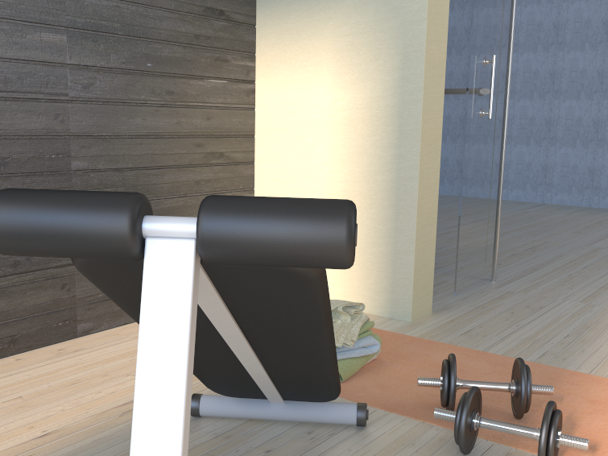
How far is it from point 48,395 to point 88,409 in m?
0.18

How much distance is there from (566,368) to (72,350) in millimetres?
1766

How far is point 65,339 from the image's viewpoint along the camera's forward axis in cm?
268

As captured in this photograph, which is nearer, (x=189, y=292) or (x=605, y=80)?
(x=189, y=292)

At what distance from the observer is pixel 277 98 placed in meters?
3.34

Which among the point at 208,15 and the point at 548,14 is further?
the point at 548,14

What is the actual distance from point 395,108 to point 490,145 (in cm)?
85

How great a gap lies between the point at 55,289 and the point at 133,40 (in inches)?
39.3

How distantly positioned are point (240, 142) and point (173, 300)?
8.44 feet

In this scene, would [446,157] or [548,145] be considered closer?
[446,157]

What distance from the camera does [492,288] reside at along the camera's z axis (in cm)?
372

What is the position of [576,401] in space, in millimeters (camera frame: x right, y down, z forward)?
(844, 538, 2188)

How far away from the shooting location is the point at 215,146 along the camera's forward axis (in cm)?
323

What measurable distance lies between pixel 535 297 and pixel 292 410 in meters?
1.97

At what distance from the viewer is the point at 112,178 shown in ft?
9.12

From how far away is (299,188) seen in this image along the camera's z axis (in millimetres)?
3315

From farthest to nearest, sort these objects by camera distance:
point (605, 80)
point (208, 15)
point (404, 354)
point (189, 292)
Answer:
point (605, 80) → point (208, 15) → point (404, 354) → point (189, 292)

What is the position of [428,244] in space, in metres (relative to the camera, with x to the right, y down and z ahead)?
(0.54, 0.07, 3.09)

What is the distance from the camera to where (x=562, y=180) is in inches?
305

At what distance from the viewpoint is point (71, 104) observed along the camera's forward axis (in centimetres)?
260

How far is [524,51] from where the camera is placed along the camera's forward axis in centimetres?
786

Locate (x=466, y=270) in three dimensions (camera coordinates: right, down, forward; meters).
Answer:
(0.81, 0.21, 3.54)

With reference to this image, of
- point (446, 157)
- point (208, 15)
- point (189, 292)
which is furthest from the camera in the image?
point (446, 157)
